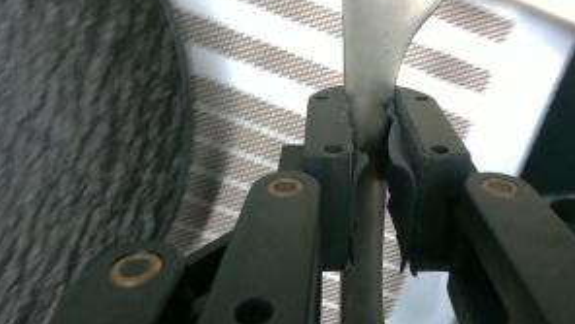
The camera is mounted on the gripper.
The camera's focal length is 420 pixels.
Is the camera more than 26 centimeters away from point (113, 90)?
No.

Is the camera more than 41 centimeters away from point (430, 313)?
No.

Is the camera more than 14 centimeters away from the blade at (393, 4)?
No.

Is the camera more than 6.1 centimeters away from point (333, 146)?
Yes.

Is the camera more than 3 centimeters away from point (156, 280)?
Yes.

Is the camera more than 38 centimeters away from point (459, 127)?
No.

